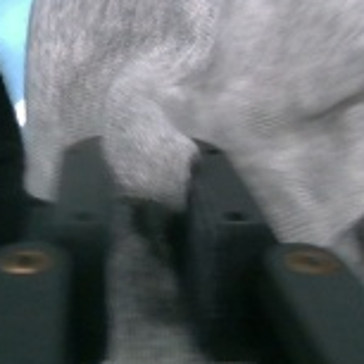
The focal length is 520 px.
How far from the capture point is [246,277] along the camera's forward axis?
81 mm

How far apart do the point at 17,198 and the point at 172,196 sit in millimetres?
33

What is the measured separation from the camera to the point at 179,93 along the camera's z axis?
103 mm

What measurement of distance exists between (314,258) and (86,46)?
57mm

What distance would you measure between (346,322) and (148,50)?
62mm

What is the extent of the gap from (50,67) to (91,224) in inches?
1.48

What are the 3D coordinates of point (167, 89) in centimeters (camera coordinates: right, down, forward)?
(-0.3, -1.8, 10.1)

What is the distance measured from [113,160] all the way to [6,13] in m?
0.060

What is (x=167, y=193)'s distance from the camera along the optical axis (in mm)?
95

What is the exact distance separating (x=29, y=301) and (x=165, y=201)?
37mm

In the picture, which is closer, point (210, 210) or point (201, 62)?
point (210, 210)

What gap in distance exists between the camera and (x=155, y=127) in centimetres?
9.6

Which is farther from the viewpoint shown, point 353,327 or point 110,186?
point 110,186

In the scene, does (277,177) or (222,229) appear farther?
(277,177)

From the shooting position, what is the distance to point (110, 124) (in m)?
0.097

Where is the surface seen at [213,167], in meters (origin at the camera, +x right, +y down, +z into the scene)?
(0.005, -0.003, 0.095)

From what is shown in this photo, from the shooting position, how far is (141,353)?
8.7cm

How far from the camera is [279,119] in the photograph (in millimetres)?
105

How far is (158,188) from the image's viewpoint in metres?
0.094

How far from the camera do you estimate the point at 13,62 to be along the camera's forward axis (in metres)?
0.128

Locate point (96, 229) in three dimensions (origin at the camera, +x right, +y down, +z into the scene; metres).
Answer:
(-0.013, 0.007, 0.077)
